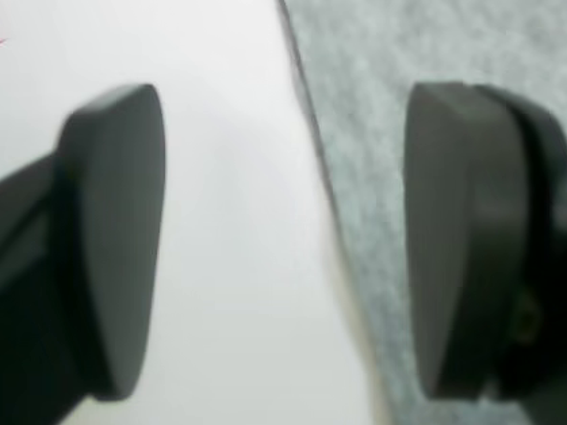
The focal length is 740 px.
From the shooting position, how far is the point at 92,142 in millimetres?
91

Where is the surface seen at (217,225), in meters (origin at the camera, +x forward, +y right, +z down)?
(0.228, -0.020, 0.004)

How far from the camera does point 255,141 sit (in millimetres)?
228

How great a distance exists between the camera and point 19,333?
0.084 metres

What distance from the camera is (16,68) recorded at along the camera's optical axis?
271 millimetres

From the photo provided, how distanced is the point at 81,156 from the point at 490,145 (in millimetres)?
49

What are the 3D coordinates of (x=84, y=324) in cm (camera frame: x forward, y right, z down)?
(9.2, -2.4, 1.4)

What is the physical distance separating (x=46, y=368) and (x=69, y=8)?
20.7 cm

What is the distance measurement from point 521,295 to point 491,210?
1.2 cm

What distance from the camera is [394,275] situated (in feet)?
0.669

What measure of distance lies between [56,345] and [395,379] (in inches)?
4.91

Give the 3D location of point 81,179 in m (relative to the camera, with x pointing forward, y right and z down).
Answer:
(0.088, -0.024, -0.004)

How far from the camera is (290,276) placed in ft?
0.708

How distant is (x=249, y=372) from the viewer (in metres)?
0.215

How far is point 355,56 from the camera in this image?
21.9 cm

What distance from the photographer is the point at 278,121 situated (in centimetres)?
22.7
